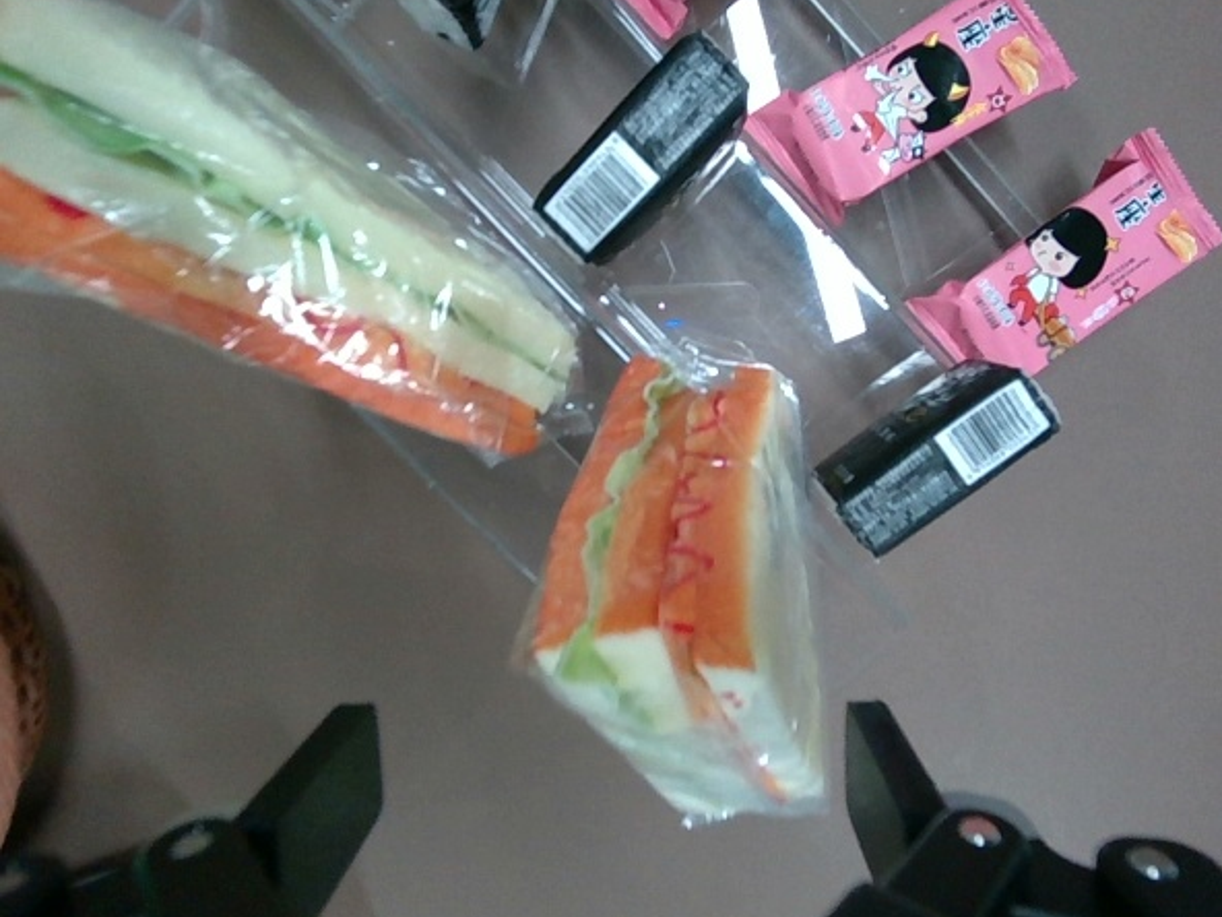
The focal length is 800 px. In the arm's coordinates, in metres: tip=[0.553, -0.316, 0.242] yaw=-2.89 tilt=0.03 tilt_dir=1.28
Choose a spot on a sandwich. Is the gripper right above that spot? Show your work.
Sandwich: at (671, 583)
Going straight down, the gripper lands at: (619, 710)
Error right in the image ≈ 0.010 m
Error up in the image ≈ 0.023 m
Image right, in the arm's axes = (cos(yaw), sin(yaw)) = (cos(-2.89), sin(-2.89)) = (-0.969, -0.249)
Image up, in the arm's axes = (-sin(yaw), cos(yaw)) = (0.249, -0.969)
Move = error right × image right + error up × image up = 0.010 × (-0.969, -0.249) + 0.023 × (0.249, -0.969) = (-0.004, -0.025) m
New position = tip + move = (0.553, -0.316) + (-0.004, -0.025) = (0.549, -0.341) m
Length of the move = √((-0.004)² + (-0.025)²) = 0.025 m
Lined up (within 0.02 m)? 0.025 ≥ 0.02, so no
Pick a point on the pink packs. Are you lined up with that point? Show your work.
Pink packs: at (938, 96)
Going straight down, the gripper lands at: (619, 710)
Error right in the image ≈ 0.114 m
Error up in the image ≈ 0.159 m
Image right, in the arm's axes = (cos(yaw), sin(yaw)) = (cos(-2.89), sin(-2.89)) = (-0.969, -0.249)
Image up, in the arm's axes = (-sin(yaw), cos(yaw)) = (0.249, -0.969)
Move = error right × image right + error up × image up = 0.114 × (-0.969, -0.249) + 0.159 × (0.249, -0.969) = (-0.071, -0.182) m
New position = tip + move = (0.553, -0.316) + (-0.071, -0.182) = (0.482, -0.498) m
Length of the move = √((-0.071)² + (-0.182)²) = 0.195 m
Lined up (within 0.02 m)? 0.195 ≥ 0.02, so no
